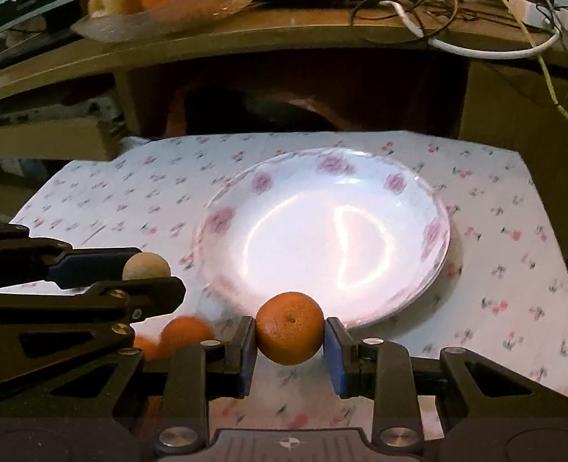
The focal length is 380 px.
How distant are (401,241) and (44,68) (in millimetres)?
478

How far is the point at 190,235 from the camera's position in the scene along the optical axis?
312mm

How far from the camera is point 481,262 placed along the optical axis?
0.246 metres

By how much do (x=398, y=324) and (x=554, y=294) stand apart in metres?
0.121

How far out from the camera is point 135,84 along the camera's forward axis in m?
0.420

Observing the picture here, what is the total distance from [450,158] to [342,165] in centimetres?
11.4

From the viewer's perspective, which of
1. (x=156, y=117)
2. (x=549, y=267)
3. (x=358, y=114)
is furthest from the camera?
(x=156, y=117)

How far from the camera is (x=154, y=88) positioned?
0.448m

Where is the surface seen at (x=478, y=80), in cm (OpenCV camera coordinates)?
(19.0, -14.8, 31.4)

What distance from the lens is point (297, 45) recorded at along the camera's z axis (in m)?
0.330

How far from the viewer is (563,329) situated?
0.193 m

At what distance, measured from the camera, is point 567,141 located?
12.13 inches

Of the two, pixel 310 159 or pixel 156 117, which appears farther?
pixel 156 117

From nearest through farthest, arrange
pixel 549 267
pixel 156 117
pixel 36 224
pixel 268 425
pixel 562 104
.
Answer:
pixel 268 425 < pixel 549 267 < pixel 562 104 < pixel 36 224 < pixel 156 117

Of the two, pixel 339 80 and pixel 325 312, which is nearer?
pixel 325 312

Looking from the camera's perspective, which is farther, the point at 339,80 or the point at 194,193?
the point at 339,80

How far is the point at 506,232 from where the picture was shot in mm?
262

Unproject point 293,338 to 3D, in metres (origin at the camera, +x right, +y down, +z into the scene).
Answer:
(0.003, 0.037, 0.127)

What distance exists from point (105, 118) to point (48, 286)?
0.257 m

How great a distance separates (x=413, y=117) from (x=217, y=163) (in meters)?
0.259

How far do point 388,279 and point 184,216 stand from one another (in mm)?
187

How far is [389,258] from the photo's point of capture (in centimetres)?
25.4

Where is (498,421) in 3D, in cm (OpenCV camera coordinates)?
(3.8, 3.4, 5.3)
